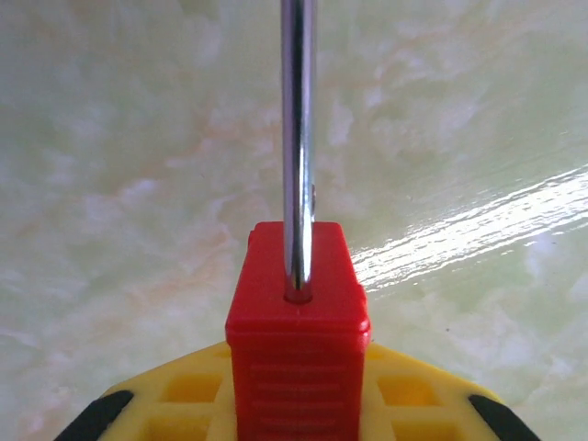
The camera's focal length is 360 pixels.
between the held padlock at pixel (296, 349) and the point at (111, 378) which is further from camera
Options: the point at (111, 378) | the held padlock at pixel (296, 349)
the point at (111, 378)
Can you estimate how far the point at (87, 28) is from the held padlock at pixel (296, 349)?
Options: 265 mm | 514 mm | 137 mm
137 mm
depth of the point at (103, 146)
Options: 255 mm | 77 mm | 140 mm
140 mm
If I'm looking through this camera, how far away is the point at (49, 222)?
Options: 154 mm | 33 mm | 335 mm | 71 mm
154 mm
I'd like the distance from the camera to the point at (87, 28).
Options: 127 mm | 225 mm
127 mm
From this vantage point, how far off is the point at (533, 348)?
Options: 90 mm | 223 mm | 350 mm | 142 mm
142 mm
